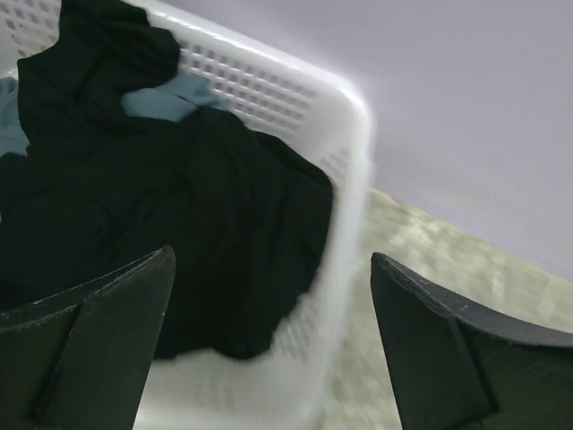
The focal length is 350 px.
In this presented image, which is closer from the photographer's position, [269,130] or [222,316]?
[222,316]

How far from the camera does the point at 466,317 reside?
80 millimetres

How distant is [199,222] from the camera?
9.20 inches

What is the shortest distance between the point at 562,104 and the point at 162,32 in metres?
0.274

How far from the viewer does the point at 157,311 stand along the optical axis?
0.428 ft

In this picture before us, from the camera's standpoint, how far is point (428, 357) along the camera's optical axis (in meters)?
0.089

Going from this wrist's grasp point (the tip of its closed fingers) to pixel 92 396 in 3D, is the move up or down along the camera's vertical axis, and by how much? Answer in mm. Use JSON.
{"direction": "down", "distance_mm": 28}

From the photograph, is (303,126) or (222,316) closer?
(222,316)

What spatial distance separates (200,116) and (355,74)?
12.1cm

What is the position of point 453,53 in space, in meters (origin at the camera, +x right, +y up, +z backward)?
(0.107, 0.104, -0.220)

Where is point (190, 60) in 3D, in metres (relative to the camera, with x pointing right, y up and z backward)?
(-0.074, 0.122, -0.272)

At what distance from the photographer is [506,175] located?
11.98 inches

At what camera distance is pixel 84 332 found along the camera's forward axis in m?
0.084

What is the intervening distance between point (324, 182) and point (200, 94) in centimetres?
12.0

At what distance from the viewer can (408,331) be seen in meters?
0.103

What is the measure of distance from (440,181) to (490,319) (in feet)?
0.970

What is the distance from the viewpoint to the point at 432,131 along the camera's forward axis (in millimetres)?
289

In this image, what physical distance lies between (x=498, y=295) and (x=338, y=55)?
1.074ft

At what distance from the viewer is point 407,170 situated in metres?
0.352

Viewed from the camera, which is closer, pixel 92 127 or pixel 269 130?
pixel 92 127

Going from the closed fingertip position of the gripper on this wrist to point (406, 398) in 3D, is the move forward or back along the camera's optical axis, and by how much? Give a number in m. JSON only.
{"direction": "back", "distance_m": 0.045}

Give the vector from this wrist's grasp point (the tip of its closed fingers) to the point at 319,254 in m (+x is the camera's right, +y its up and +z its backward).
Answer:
(0.030, -0.009, -0.102)

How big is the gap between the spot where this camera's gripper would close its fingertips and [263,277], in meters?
0.097

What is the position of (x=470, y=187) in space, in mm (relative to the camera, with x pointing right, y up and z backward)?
(180, 29, -339)

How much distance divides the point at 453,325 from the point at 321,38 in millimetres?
228
